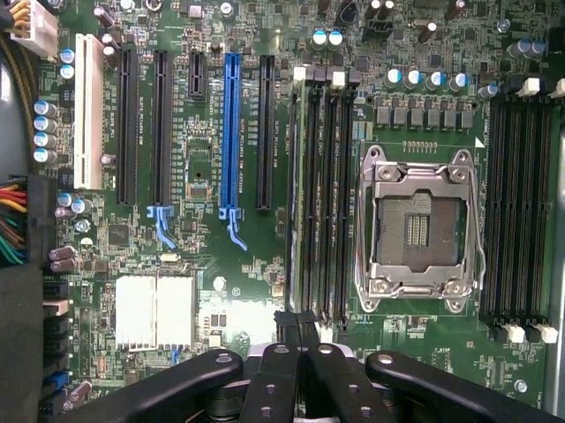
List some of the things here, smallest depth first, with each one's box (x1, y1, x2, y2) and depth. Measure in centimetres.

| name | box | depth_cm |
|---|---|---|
| cylindrical capacitor | [94, 5, 115, 28] | 19.4 |
| white PCI slot | [73, 34, 103, 189] | 19.4 |
| cylindrical capacitor | [34, 116, 58, 133] | 19.7 |
| cylindrical capacitor | [34, 132, 56, 148] | 19.7 |
| cylindrical capacitor | [34, 148, 57, 164] | 19.7 |
| black PCIe slot | [116, 49, 139, 205] | 19.8 |
| cylindrical capacitor | [57, 192, 79, 207] | 20.0 |
| cylindrical capacitor | [71, 198, 93, 214] | 20.0 |
| cylindrical capacitor | [418, 22, 437, 43] | 20.2 |
| blue PCIe slot | [219, 53, 247, 250] | 20.3 |
| black PCIe slot | [151, 50, 173, 205] | 20.3 |
| cylindrical capacitor | [49, 258, 76, 273] | 20.4 |
| cylindrical capacitor | [383, 69, 402, 89] | 20.5 |
| cylindrical capacitor | [49, 245, 76, 261] | 20.5 |
| cylindrical capacitor | [403, 70, 421, 90] | 20.6 |
| cylindrical capacitor | [507, 39, 531, 58] | 20.9 |
| cylindrical capacitor | [448, 73, 468, 93] | 20.9 |
| black PCIe slot | [256, 56, 275, 211] | 21.0 |

